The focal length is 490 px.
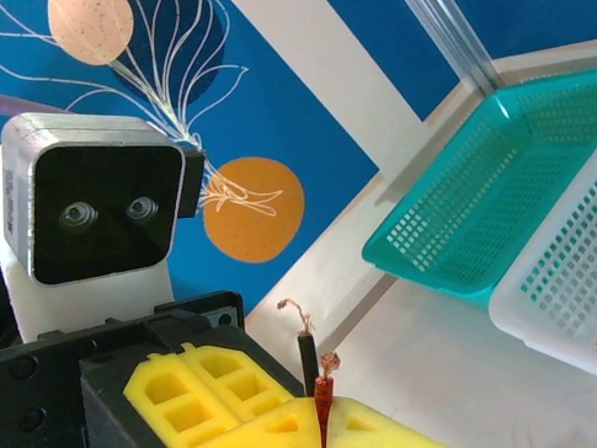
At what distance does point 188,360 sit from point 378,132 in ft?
2.281

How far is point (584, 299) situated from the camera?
46.5cm

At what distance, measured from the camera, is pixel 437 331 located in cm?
62.6

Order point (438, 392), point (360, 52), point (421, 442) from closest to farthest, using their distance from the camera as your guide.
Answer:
point (421, 442)
point (438, 392)
point (360, 52)

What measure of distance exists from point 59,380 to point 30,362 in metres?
0.010

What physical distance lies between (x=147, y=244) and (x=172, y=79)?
579 millimetres

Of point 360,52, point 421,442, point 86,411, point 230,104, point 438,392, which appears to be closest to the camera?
point 421,442

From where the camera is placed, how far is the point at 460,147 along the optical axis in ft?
2.404

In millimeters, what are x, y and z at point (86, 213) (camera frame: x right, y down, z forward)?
(-57, -3, 133)

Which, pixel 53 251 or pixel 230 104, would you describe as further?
pixel 230 104

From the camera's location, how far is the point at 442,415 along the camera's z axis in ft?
1.731

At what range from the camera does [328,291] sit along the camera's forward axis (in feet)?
2.652

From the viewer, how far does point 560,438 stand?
16.43 inches

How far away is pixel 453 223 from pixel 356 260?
17.3 cm

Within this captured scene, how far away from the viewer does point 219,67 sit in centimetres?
69.6

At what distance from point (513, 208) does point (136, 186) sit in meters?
0.652

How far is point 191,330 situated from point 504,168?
0.709 meters

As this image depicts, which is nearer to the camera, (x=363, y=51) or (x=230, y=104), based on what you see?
(x=230, y=104)

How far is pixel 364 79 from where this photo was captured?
2.510 feet

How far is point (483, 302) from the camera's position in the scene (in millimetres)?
491

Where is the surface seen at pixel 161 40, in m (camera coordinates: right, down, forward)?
(-0.182, -0.246, 0.668)

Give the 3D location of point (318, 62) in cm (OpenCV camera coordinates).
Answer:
(3.0, -24.2, 73.8)

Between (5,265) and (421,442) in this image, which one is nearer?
(421,442)
